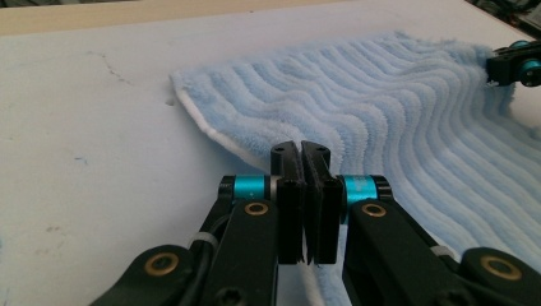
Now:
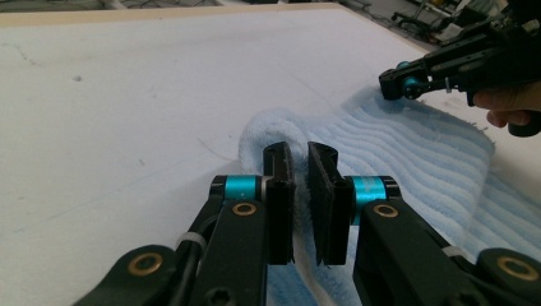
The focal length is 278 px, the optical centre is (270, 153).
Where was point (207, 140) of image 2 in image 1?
hidden
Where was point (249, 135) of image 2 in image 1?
moved
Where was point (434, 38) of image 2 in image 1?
[517, 20]
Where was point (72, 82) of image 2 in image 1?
[164, 106]
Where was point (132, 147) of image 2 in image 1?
hidden
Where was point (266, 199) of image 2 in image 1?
on the gripper
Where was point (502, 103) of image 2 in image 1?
out of view
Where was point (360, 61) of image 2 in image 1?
hidden
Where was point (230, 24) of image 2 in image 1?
[329, 19]
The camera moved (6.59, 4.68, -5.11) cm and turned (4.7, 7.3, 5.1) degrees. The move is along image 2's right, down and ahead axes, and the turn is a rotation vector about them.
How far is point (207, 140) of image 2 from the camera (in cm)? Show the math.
In image 1: hidden, so can't triangulate
Depth by eye ≈ 20.3 cm
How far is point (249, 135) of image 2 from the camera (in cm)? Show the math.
In image 1: it moved, so can't triangulate
Depth by eye ≈ 15.0 cm
